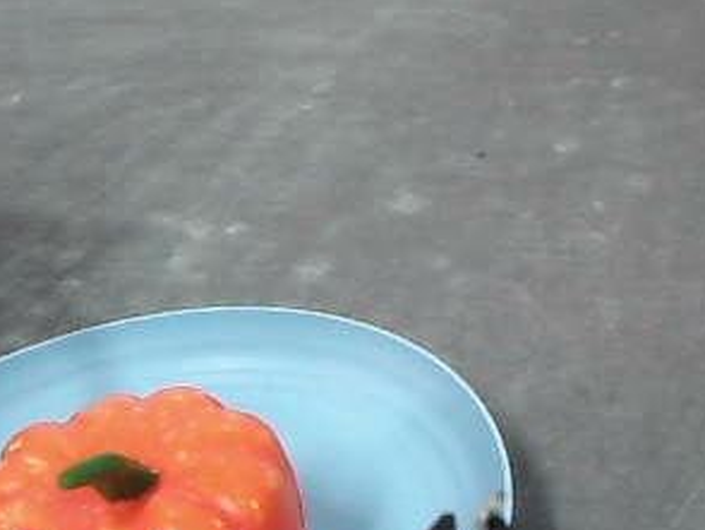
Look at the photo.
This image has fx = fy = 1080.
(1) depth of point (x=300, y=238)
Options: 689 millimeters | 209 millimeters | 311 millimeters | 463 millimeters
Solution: 463 millimeters
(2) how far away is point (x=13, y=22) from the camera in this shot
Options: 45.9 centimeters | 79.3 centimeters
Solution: 79.3 centimeters
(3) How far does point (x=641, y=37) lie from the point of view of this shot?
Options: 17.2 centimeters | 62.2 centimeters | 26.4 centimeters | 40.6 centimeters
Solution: 62.2 centimeters
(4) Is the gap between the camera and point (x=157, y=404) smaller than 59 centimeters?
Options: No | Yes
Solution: Yes
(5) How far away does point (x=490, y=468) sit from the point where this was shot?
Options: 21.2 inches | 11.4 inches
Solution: 11.4 inches
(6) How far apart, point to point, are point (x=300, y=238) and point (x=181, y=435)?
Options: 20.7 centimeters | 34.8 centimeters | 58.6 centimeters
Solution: 20.7 centimeters
